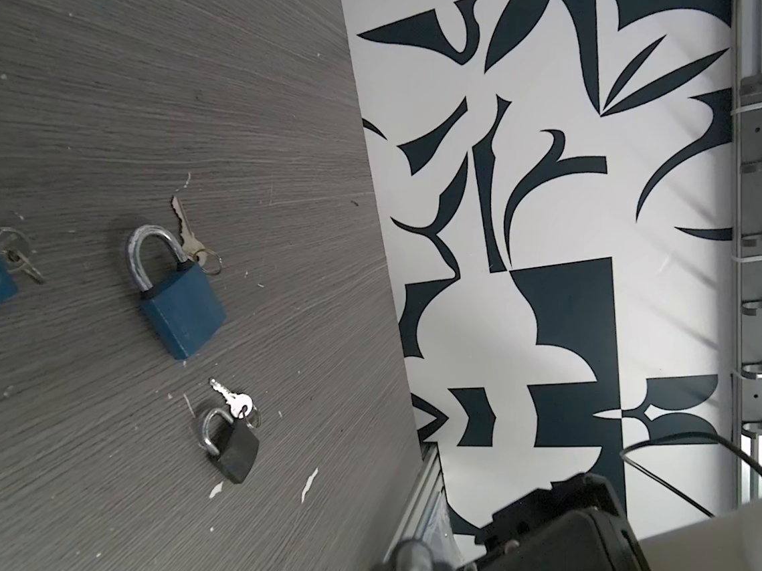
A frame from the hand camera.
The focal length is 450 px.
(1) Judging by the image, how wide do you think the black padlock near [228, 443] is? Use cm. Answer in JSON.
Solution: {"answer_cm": 3.2}
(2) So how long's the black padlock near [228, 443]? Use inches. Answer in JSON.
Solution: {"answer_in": 1.8}
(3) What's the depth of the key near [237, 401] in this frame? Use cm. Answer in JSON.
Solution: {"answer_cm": 31.5}
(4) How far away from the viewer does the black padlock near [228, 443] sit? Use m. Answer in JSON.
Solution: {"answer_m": 0.294}
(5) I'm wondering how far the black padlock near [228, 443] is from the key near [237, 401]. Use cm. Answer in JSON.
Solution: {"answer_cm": 3.1}
